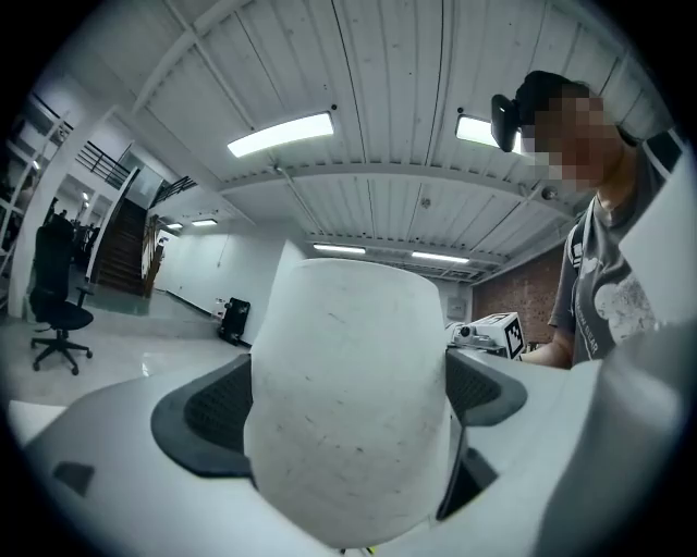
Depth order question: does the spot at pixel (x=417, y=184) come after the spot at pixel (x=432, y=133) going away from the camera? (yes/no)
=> yes
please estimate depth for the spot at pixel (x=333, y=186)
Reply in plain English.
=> The camera is separated from the spot at pixel (x=333, y=186) by 2.3 metres.
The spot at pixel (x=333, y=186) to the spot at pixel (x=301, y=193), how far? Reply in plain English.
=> The 3D distance between the spot at pixel (x=333, y=186) and the spot at pixel (x=301, y=193) comes to 0.6 metres.
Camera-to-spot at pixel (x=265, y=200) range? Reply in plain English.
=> Looking through the camera, the spot at pixel (x=265, y=200) is about 2.8 metres away.
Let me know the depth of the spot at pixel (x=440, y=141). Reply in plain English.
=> Looking through the camera, the spot at pixel (x=440, y=141) is about 1.3 metres away.
